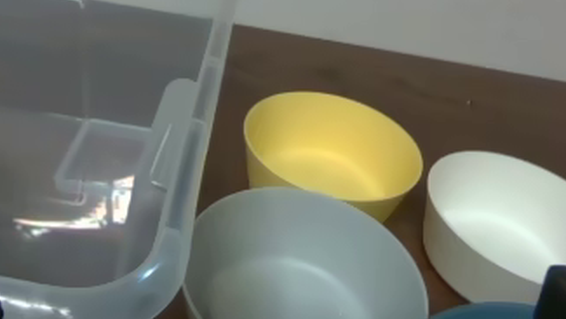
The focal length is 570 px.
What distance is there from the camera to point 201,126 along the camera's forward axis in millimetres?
204

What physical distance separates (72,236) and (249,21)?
13.24 inches

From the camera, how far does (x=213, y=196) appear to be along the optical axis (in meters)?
0.37

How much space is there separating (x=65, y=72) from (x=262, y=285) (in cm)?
18.9

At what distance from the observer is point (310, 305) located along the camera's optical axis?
1.024ft

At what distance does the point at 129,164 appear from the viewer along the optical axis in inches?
14.46

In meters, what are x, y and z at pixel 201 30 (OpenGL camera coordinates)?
(-0.052, 0.082, -0.350)

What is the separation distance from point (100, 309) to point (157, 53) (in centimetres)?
24.2

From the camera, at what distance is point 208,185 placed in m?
0.38

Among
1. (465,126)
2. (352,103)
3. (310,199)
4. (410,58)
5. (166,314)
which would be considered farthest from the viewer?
(410,58)

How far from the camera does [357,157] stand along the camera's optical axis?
41.8 centimetres

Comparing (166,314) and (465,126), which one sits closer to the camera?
(166,314)

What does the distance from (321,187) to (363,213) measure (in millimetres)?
92

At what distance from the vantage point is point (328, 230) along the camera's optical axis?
0.32 metres

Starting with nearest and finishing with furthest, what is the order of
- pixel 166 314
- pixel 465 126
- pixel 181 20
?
pixel 166 314
pixel 181 20
pixel 465 126

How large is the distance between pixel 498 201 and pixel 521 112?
0.19m

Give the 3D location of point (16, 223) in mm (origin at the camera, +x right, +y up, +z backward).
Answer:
(-148, -35, -311)

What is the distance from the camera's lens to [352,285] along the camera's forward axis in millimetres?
317

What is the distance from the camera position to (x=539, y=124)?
539 millimetres

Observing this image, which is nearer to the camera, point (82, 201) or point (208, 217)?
point (208, 217)

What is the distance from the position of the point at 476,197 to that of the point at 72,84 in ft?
0.94

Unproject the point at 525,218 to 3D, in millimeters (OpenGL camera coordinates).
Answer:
(164, -39, -396)

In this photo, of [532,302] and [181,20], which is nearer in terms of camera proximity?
[532,302]
